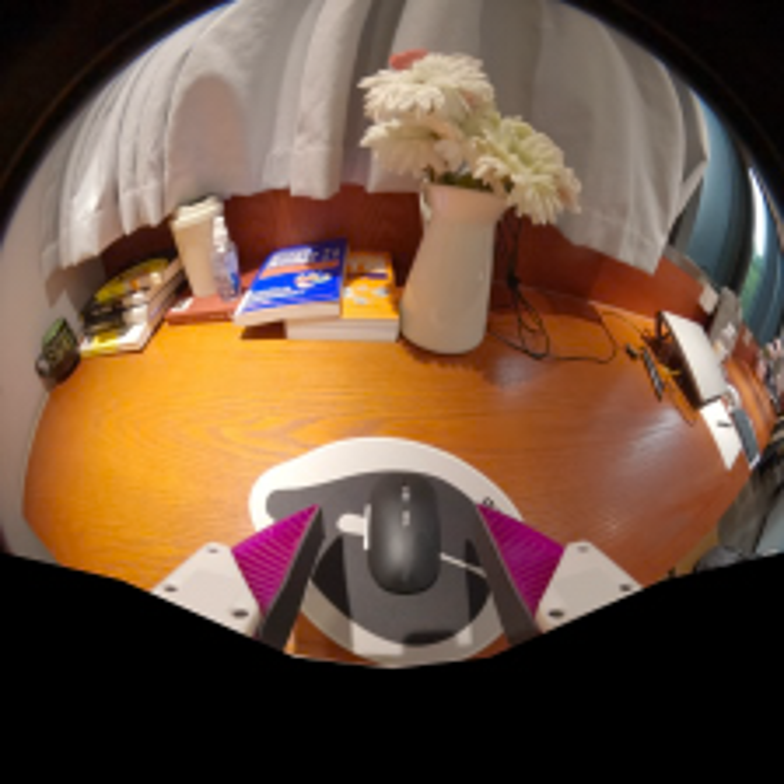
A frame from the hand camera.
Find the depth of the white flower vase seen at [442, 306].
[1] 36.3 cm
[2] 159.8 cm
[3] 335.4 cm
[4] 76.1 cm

1

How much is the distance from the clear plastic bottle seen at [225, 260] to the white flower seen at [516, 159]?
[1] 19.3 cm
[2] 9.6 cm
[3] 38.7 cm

3

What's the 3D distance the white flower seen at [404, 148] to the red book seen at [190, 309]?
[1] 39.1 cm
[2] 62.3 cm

1

